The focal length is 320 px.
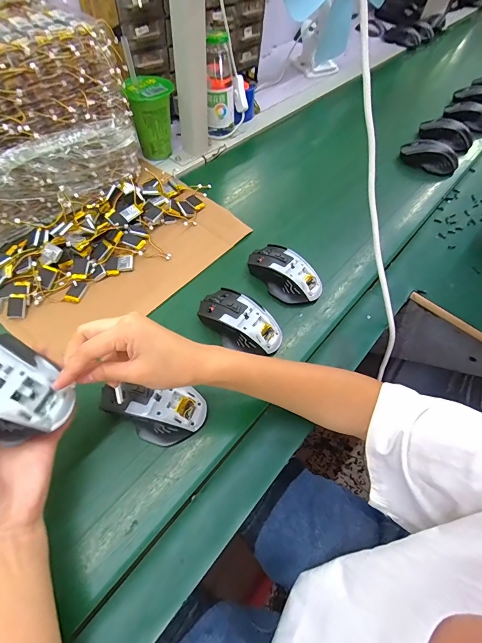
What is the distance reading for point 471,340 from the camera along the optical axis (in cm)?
48.2

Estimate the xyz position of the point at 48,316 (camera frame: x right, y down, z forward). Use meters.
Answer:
(-0.258, -0.007, 0.435)

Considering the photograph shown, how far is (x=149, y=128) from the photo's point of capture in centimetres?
59.3

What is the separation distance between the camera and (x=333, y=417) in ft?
1.122

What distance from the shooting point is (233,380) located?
0.300 meters

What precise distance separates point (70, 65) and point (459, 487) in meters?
0.627

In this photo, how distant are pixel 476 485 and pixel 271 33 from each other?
1.350 m

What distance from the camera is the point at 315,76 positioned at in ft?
3.091

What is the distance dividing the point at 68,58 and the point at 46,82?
42 mm

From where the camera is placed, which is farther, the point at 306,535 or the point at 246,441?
the point at 306,535

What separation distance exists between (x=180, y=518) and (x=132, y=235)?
15.24 inches

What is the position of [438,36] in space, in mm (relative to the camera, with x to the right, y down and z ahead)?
(768, -1107, 1262)

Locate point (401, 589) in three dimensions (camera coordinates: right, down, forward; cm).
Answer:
(13.3, 22.3, 27.0)

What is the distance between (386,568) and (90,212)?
58.2 centimetres

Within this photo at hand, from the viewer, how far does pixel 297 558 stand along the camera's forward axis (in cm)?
40.4

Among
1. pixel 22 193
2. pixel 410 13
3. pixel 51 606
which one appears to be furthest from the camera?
pixel 410 13

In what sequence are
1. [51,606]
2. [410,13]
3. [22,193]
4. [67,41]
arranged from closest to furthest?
[51,606]
[67,41]
[22,193]
[410,13]

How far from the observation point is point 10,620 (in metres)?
0.226

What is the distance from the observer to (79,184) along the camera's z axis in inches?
20.39

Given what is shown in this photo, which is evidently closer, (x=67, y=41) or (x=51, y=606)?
(x=51, y=606)

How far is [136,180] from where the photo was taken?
0.587 m

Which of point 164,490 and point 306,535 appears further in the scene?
point 306,535

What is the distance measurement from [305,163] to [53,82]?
87.5 cm
